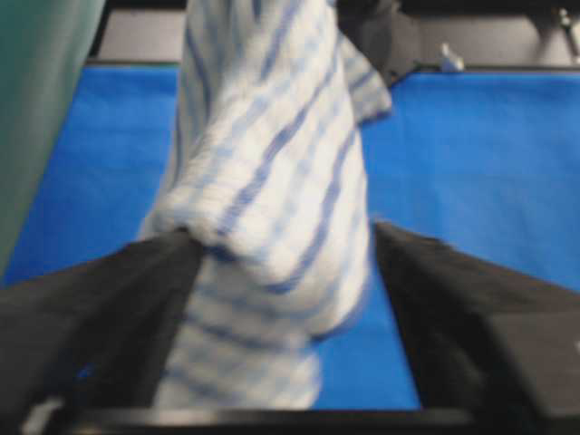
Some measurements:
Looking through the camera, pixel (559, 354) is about 8.7 centimeters away.
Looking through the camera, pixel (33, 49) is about 66.4 centimeters away.
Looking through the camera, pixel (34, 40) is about 66.7 centimeters away.
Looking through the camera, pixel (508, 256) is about 59.5 centimeters away.
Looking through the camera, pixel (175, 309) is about 14.4 centimeters away.
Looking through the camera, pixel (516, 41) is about 81.9 centimeters away.
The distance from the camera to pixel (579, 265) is 58.5 centimeters.
